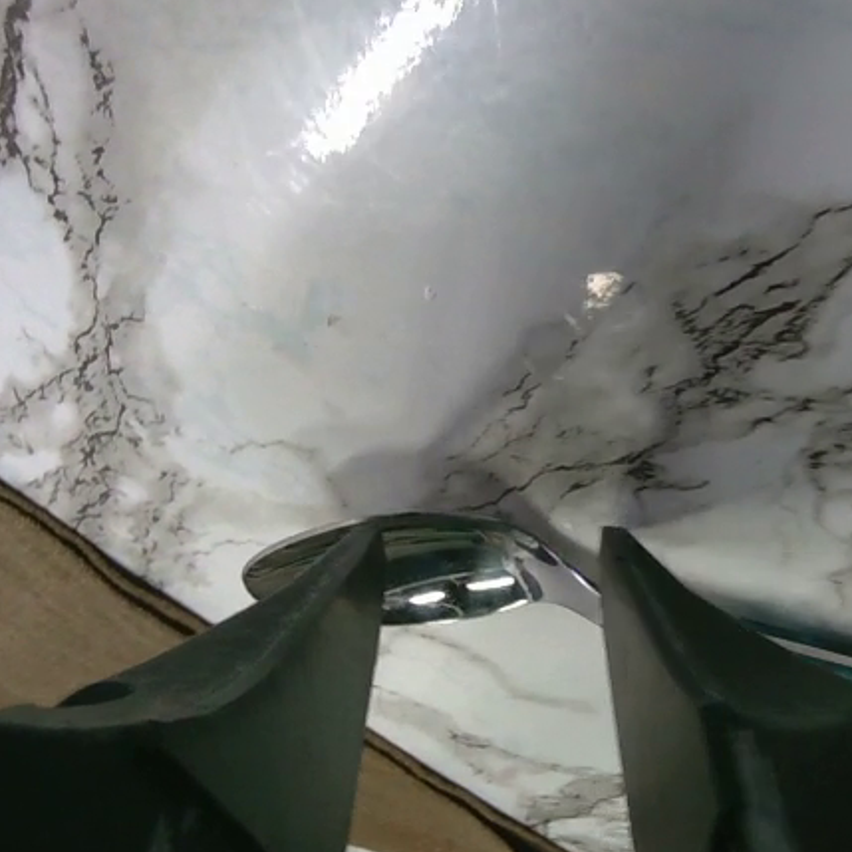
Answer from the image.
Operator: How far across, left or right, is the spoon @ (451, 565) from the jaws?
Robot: left by 0.8 centimetres
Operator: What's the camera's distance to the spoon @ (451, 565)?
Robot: around 16.1 centimetres
